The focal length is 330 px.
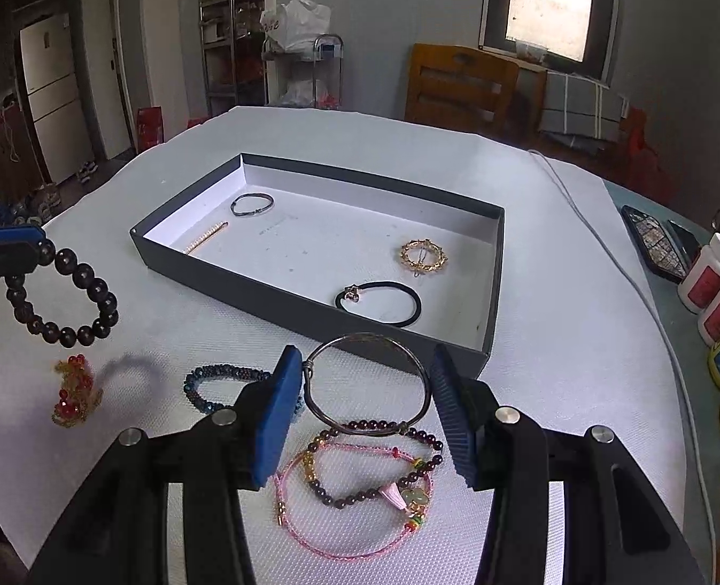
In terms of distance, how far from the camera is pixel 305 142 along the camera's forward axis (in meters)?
0.471

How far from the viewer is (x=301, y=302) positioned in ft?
0.635

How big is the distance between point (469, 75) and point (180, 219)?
1.143 metres

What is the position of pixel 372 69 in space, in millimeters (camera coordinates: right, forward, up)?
(51, 1124, 909)

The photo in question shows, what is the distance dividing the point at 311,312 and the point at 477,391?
12.5 centimetres

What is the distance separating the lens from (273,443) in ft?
0.267

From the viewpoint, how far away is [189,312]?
9.15 inches

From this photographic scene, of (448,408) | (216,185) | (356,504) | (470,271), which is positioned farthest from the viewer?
(216,185)

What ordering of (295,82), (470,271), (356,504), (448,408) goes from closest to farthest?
(448,408) → (356,504) → (470,271) → (295,82)

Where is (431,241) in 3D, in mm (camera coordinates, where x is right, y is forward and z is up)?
(66, 298, 47)

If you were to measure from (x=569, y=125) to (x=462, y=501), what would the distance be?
1.151m

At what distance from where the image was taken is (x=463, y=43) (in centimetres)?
94.0

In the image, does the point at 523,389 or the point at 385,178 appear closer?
the point at 523,389

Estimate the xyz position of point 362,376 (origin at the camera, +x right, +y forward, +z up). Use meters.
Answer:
(0.001, 0.203, -0.053)

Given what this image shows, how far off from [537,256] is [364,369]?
8.31 inches

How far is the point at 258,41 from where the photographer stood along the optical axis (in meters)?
1.800

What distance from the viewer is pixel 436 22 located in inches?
35.54

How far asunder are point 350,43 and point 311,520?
1447mm

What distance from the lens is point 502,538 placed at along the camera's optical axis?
0.043 m

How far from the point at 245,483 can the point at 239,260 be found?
231 millimetres

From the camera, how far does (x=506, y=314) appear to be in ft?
0.791

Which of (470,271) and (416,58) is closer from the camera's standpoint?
(470,271)
